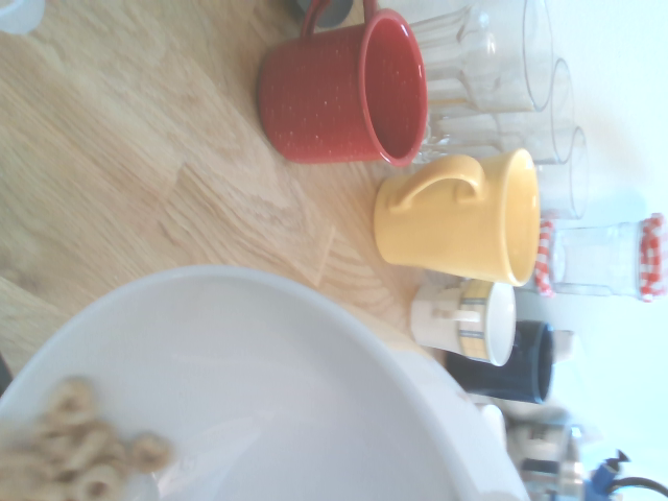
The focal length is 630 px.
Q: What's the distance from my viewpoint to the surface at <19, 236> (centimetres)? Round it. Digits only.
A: 25
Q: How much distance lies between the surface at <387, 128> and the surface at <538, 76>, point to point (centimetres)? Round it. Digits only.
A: 12
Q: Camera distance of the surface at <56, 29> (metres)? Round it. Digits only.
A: 0.27
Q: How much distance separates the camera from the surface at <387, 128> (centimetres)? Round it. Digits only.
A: 42
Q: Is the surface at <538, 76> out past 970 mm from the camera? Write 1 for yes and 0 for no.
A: 0
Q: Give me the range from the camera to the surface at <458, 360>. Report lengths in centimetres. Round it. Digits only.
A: 64
